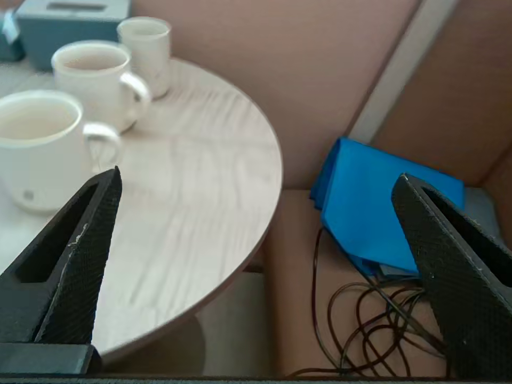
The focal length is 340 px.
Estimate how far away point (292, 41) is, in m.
0.663
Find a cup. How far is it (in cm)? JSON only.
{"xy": [34, 147], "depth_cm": 30.1}
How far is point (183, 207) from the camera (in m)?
0.388
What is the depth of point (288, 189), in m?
0.960
